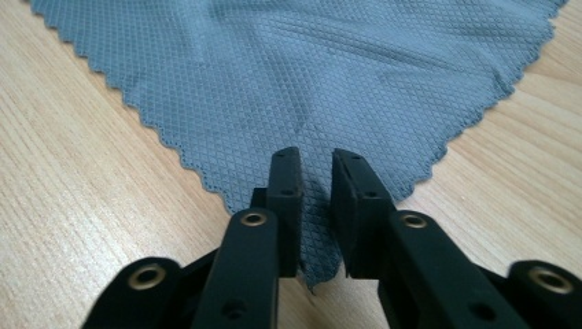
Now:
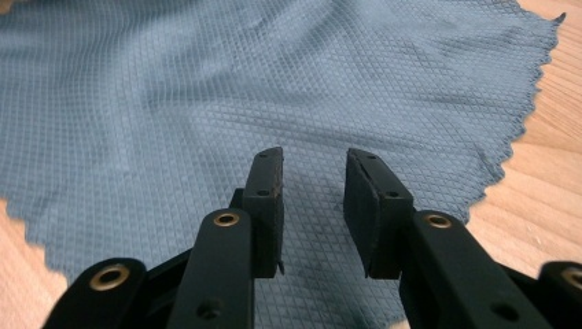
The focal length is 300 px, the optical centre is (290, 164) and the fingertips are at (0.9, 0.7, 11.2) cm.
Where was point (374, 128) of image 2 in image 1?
[409, 47]
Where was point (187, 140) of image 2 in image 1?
[251, 44]
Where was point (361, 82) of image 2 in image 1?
[398, 16]
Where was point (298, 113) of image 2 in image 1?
[347, 27]
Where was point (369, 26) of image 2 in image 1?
out of view
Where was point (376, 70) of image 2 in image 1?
[411, 4]
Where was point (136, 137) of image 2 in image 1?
[208, 37]
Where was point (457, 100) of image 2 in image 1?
[481, 33]
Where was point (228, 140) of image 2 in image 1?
[287, 45]
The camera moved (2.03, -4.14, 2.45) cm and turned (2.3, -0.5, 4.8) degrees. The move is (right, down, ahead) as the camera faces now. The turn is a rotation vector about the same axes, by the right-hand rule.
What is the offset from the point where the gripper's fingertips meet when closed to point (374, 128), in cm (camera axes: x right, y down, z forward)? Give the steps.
Match in image 1: (409, 47)
Lens distortion: small
Corrected for the turn = (409, 47) rotated by (-2.3, 0.5, -4.8) degrees = (401, 51)
Parallax in y = 51 - 128 = -77 px
Pixels from centre = 51 - 164 = -113 px
Depth = (focal length × move down - pixels from centre × move ahead) / parallax = (300 × (-4.14) - (-113) × 2.45) / (-77) = (-1242 - (-276.85)) / (-77) = -965.15 / (-77) = 12.5 cm
Right of the camera = (x - centre x) × depth / focal length = (374 - 290) × 12.5 / 300 = 3.5 cm
Down from the camera = (y - centre y) × depth / focal length = (128 - 164) × 12.5 / 300 = -1.5 cm
From the fingertips = (right, down, depth) - fingertips = (3.5, -1.5, 12.5) - (0.9, 0.7, 11.2) = (2.6, -2.2, 1.3) cm
Is that point where the fingertips would close? no
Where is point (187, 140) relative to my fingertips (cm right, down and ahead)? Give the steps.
Match in image 1: (251, 44)
Lens distortion: small
Corrected for the turn = (251, 44) rotated by (-2.3, 0.5, -4.8) degrees = (245, 61)
Parallax in y = 61 - 140 = -79 px
Pixels from centre = 61 - 164 = -103 px
Depth = (focal length × move down - pixels from centre × move ahead) / parallax = (300 × (-4.14) - (-103) × 2.45) / (-79) = (-1242 - (-252.35)) / (-79) = -989.65 / (-79) = 12.5 cm
Right of the camera = (x - centre x) × depth / focal length = (187 - 290) × 12.5 / 300 = -4.3 cm
Down from the camera = (y - centre y) × depth / focal length = (140 - 164) × 12.5 / 300 = -1.0 cm
From the fingertips = (right, down, depth) - fingertips = (-4.3, -1.0, 12.5) - (0.9, 0.7, 11.2) = (-5.2, -1.7, 1.3) cm
Is that point where the fingertips would close? no
